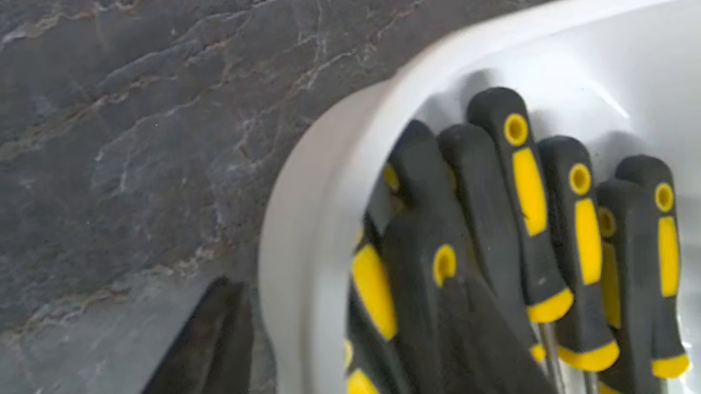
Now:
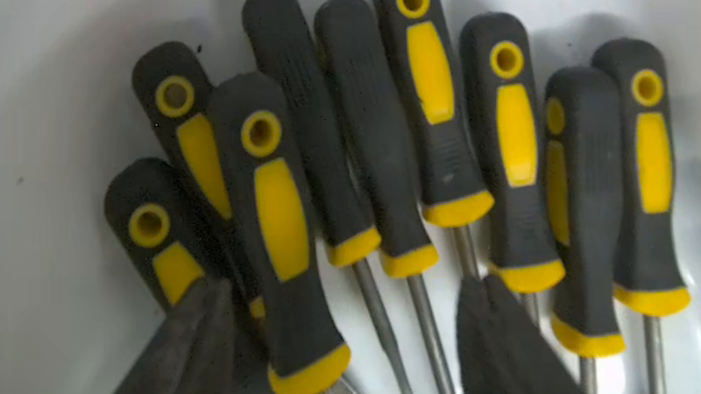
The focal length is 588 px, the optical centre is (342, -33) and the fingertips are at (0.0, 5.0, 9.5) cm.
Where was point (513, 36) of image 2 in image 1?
[582, 159]
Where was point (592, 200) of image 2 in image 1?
[637, 291]
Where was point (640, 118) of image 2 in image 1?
[660, 221]
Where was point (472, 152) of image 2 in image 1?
[553, 256]
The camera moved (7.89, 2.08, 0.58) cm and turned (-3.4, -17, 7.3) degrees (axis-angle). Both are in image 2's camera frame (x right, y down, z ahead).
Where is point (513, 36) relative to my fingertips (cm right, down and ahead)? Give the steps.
In image 1: (582, 159)
Lens distortion: small
With the camera's turn undone = (582, 159) rotated by (3.4, 17, -7.3) degrees = (841, 105)
Shift in x = 841 − 513 = 328 px
Pixels from centre = 841 − 342 = 499 px
Depth = (focal length × move right − pixels from centre × move ahead) / shift = (588 × 7.89 − 499 × 0.58) / 328 = (4639.32 − 289.42) / 328 = 4349.9 / 328 = 13.3 cm
Right of the camera = (x − centre x) × depth / focal length = (513 − 342) × 13.3 / 588 = 3.9 cm
Down from the camera = (y − centre y) × depth / focal length = (36 − (-33)) × 13.3 / 588 = 1.6 cm
Offset = (right, down, depth) − fingertips = (3.9, 1.6, 13.3) − (0.0, 5.0, 9.5) = (3.9, -3.4, 3.8) cm
Would the fingertips close on that exact spot? no
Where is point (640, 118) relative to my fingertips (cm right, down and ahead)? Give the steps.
In image 1: (660, 221)
Lens distortion: small
With the camera's turn undone = (660, 221) rotated by (3.4, 17, -7.3) degrees = (963, 175)
Shift in x = 963 − 640 = 323 px
Pixels from centre = 963 − 342 = 621 px
Depth = (focal length × move right − pixels from centre × move ahead) / shift = (588 × 7.89 − 621 × 0.58) / 323 = (4639.32 − 360.18) / 323 = 4279.14 / 323 = 13.2 cm
Right of the camera ≈ 6.6 cm
Down from the camera ≈ 3.2 cm
Offset = (right, down, depth) − fingertips = (6.6, 3.2, 13.2) − (0.0, 5.0, 9.5) = (6.6, -1.8, 3.7) cm
Would the fingertips close on that exact spot? no
